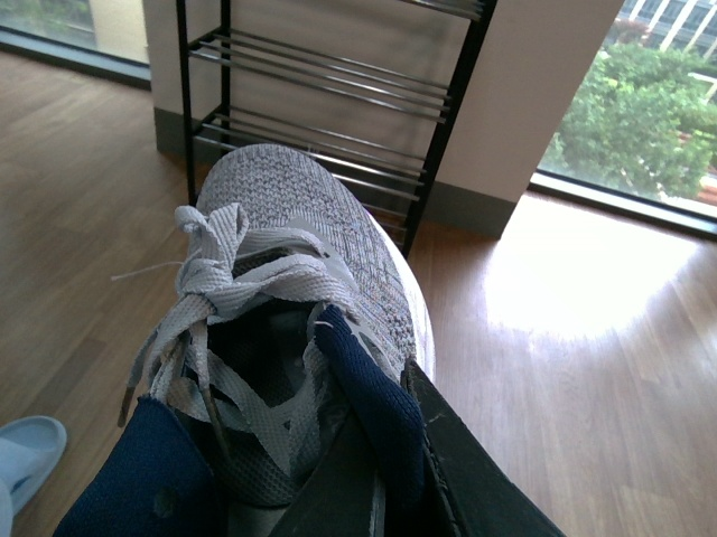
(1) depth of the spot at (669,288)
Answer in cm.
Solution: 116.6 centimeters.
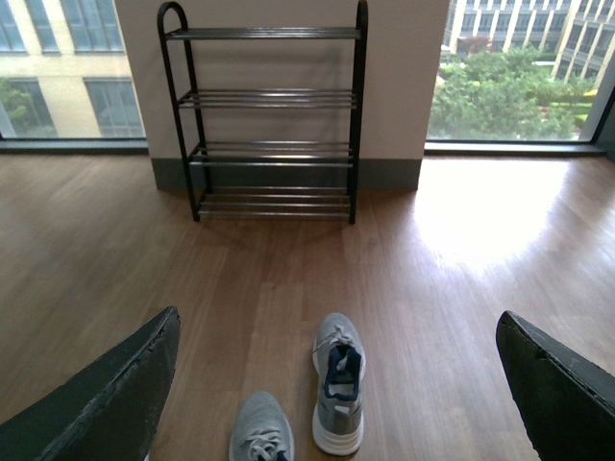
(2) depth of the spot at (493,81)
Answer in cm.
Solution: 143.9 centimeters.
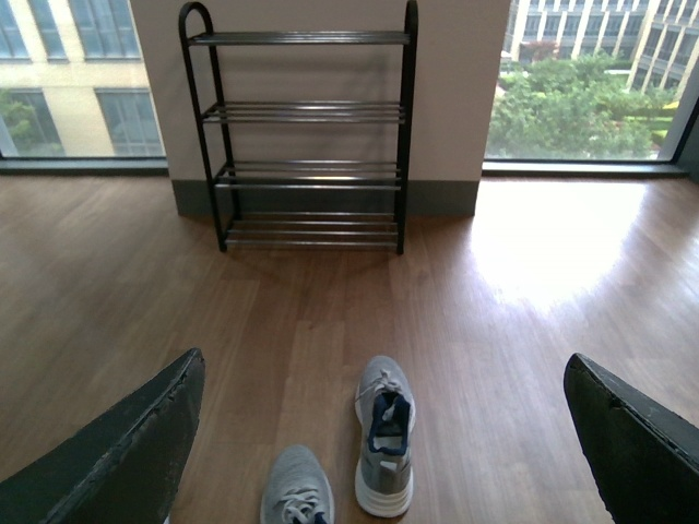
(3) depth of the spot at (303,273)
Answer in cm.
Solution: 104.7 centimeters.
